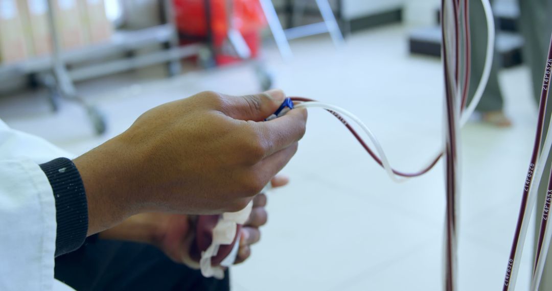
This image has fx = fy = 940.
The surface at (179,155) lies at a distance from the black knit cuff at (68,203) of about 3.5 inches.
The distance of the surface at (47,175) from the surface at (292,128) is about 7.8 inches.
Looking through the camera, the black knit cuff at (68,203) is about 27.6 inches away.
The surface at (245,191) is at a depth of 28.9 inches.
